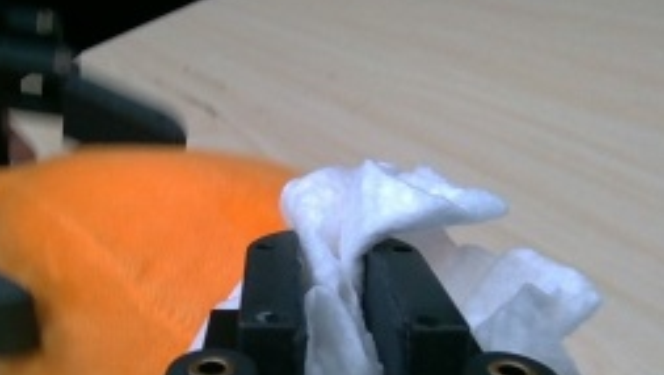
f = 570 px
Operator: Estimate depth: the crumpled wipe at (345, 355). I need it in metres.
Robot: 0.083 m
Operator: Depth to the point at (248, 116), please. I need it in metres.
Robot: 0.372 m
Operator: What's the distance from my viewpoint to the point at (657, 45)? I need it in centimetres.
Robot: 38.1 cm
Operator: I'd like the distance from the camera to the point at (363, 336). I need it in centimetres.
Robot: 8.8 cm
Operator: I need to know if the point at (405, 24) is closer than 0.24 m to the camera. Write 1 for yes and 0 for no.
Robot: 0
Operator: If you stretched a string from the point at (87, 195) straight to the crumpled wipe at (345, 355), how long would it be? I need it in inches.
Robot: 2.7 in
